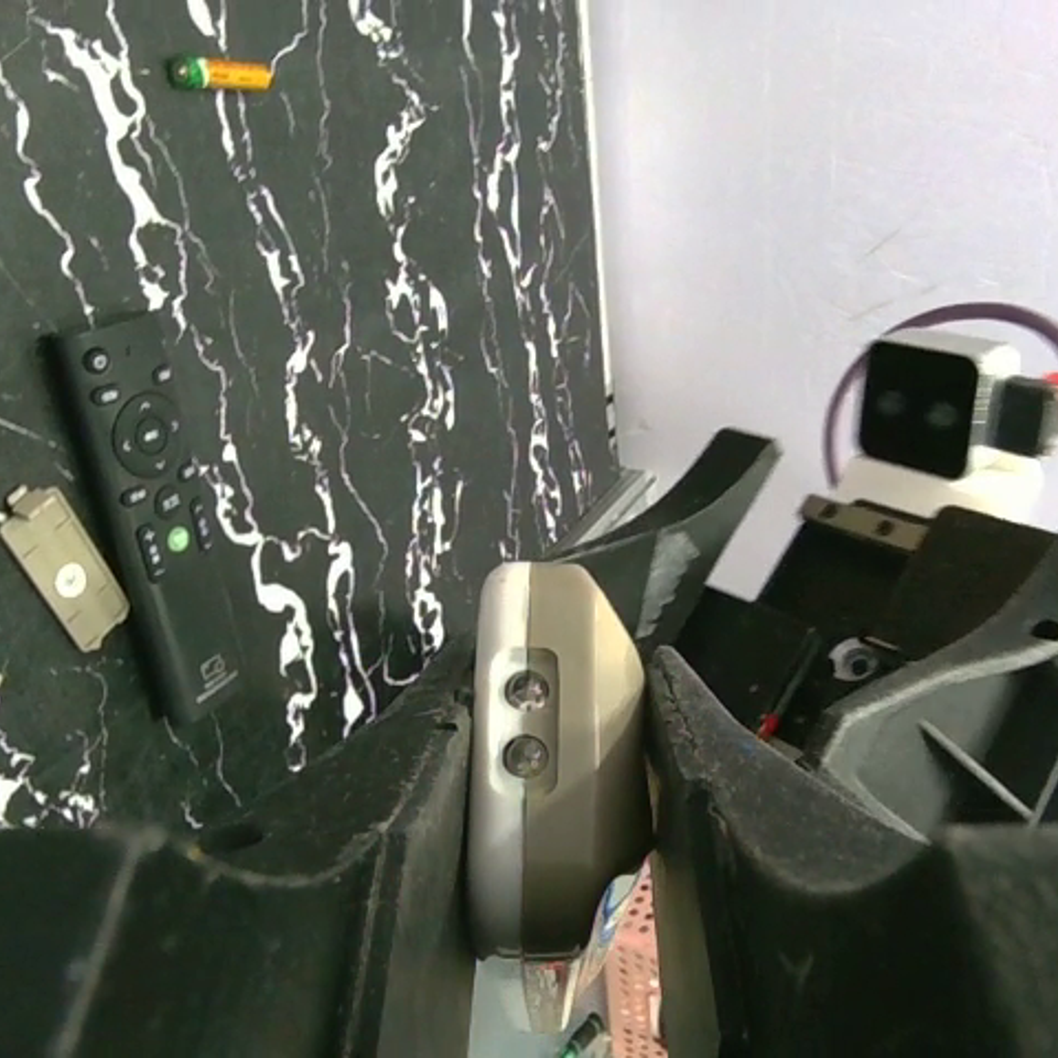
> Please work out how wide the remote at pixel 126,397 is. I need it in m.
roughly 0.04 m
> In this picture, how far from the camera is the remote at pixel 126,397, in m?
It's 0.32 m away.
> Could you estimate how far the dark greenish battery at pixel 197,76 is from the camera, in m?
0.34 m or so.
